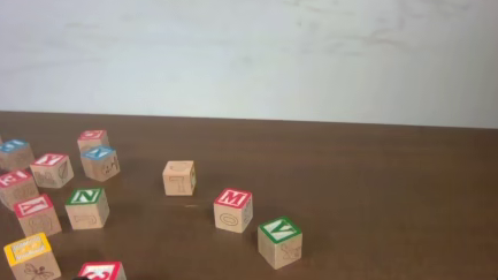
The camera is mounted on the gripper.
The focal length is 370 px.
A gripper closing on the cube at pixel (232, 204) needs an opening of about 3.8 centimeters.
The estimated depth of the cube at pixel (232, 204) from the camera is 37.0 centimeters.
